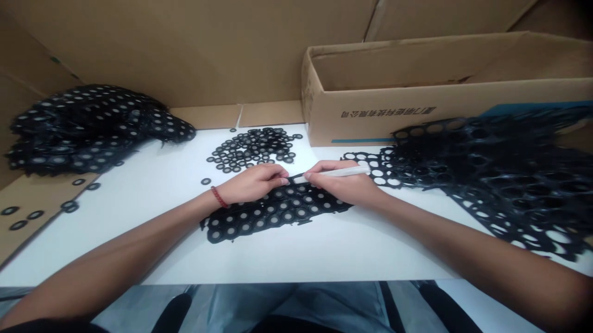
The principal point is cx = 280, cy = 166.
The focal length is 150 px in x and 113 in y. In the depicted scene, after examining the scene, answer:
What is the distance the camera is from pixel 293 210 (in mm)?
237

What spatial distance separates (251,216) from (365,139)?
0.972 feet

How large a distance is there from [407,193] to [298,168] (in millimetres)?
194

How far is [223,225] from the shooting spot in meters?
0.229

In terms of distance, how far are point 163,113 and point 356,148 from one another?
464mm

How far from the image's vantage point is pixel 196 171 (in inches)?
12.25

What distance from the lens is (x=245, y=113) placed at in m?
0.486

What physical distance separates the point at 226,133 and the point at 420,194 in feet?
1.472

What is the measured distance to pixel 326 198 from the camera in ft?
0.817

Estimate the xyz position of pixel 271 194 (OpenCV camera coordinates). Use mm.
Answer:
(-16, 65, 254)

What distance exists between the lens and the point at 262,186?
208 millimetres

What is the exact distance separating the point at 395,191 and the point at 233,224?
27.9 cm

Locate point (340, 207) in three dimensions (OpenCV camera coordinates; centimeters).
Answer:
(9.6, 8.9, 23.8)

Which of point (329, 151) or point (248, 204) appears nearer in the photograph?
point (248, 204)

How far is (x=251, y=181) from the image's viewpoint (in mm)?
211

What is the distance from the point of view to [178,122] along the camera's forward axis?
1.192ft

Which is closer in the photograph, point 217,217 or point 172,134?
point 217,217

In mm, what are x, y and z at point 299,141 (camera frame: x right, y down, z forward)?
(45, -78, 356)

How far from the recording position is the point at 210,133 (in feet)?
1.319

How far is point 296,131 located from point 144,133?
1.119 feet

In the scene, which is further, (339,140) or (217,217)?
(339,140)
